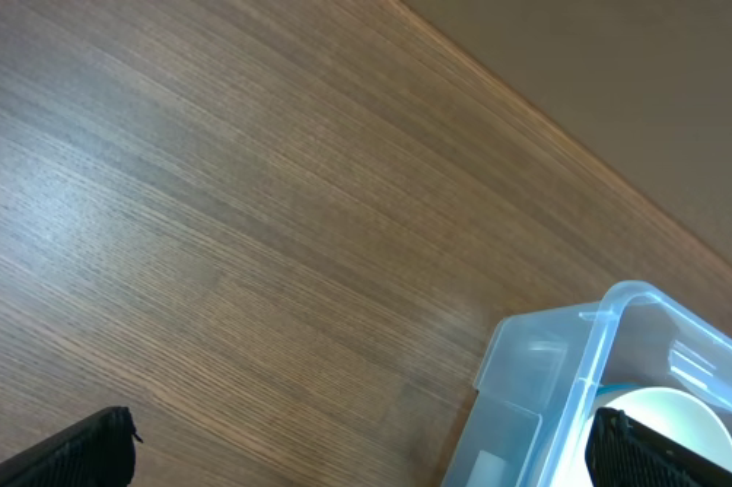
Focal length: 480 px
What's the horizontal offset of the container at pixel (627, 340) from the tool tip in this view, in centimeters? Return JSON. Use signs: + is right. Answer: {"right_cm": 20.1}
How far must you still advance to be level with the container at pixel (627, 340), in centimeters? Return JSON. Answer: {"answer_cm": 22.7}
